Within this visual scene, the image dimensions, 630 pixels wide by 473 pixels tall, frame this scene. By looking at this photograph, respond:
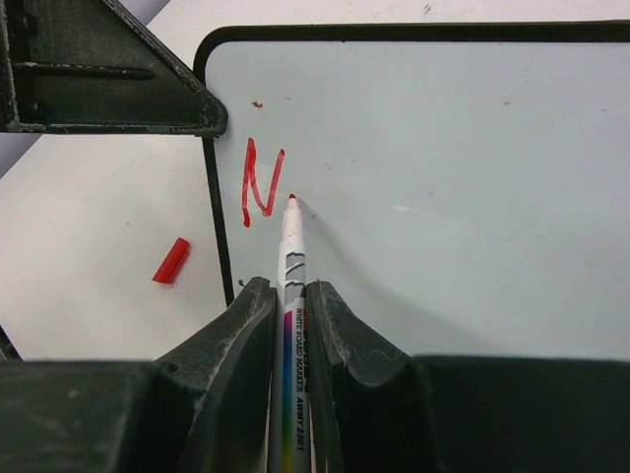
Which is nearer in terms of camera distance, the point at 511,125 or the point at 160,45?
the point at 511,125

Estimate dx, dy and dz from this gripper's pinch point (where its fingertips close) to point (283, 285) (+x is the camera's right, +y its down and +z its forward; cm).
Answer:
(-0.2, -0.2, -0.6)

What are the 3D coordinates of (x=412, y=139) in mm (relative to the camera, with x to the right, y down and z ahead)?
(36, -36, 161)

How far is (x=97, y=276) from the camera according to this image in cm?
37.6

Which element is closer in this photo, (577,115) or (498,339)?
(577,115)

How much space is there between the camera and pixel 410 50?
0.484ft

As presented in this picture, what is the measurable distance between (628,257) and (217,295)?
0.27 meters

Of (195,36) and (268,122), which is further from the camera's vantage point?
(195,36)

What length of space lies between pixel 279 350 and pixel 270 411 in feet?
0.05

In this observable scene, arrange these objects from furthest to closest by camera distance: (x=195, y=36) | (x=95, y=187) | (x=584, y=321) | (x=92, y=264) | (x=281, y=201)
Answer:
(x=195, y=36), (x=95, y=187), (x=92, y=264), (x=281, y=201), (x=584, y=321)

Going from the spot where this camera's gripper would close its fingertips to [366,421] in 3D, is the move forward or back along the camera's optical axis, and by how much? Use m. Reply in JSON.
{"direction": "back", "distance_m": 0.103}

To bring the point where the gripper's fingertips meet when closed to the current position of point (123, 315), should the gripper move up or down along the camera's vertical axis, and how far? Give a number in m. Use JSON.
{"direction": "down", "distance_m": 0.049}

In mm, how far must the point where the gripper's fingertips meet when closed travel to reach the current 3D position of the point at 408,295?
65

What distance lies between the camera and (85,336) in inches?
13.97

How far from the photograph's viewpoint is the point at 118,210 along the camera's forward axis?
0.40 meters

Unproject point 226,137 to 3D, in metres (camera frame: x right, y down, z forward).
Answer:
(-0.040, -0.045, 0.193)

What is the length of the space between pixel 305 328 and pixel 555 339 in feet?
0.35

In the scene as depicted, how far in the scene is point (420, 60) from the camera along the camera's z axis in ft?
0.48

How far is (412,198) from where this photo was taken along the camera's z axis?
170mm

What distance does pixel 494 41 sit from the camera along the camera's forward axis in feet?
0.45

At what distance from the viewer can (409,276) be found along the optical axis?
186 millimetres

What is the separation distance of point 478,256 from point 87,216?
0.38 m

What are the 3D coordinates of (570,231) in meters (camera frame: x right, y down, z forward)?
(0.089, -0.002, 0.151)

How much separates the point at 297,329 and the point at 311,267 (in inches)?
3.22

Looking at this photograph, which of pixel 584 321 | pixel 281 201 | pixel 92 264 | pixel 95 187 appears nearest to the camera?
pixel 584 321

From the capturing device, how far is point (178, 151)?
0.41 m

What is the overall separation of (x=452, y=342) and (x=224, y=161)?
0.433 ft
